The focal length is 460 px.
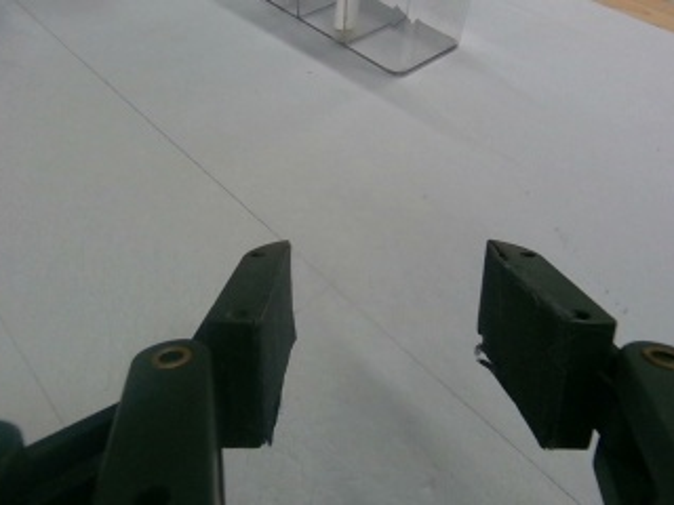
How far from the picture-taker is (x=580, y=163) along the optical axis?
21.6 centimetres

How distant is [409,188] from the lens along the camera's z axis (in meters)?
0.20

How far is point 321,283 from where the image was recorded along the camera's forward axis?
0.17 meters

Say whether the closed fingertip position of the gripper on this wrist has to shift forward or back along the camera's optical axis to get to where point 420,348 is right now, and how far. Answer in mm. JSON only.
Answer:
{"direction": "forward", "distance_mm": 44}

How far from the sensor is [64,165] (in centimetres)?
20.5

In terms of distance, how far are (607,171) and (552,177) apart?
0.094 ft

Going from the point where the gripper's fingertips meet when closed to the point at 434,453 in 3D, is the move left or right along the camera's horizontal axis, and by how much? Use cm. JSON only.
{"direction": "right", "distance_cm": 1.8}

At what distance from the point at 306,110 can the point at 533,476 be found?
18.5 centimetres

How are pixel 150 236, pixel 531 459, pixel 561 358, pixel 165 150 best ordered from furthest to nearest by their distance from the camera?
1. pixel 165 150
2. pixel 150 236
3. pixel 531 459
4. pixel 561 358

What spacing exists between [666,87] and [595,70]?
0.04 meters

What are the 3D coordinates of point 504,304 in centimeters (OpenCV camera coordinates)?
(3.3, 1.0, 8.9)

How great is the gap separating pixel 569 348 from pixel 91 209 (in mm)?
185

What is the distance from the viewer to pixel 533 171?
0.21m

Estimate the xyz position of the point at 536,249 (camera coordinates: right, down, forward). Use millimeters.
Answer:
(81, -1, 184)

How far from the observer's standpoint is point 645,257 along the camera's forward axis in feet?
0.60

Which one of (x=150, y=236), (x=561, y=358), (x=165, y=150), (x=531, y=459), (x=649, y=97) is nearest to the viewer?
(x=561, y=358)

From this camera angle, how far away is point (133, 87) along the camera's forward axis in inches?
9.47

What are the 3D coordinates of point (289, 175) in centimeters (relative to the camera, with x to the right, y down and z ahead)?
(-2.1, -3.4, 20.4)

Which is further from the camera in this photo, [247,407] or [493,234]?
[493,234]

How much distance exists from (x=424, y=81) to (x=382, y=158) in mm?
69

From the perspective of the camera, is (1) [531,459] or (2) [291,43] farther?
(2) [291,43]

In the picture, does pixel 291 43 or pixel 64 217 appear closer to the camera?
pixel 64 217

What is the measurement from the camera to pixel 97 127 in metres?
0.22

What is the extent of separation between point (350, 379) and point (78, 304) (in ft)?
0.33

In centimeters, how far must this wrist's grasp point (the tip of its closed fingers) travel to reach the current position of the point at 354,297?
5.6

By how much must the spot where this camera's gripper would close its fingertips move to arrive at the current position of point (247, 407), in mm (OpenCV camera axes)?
(-26, 18, -35)

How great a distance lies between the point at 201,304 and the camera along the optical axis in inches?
6.48
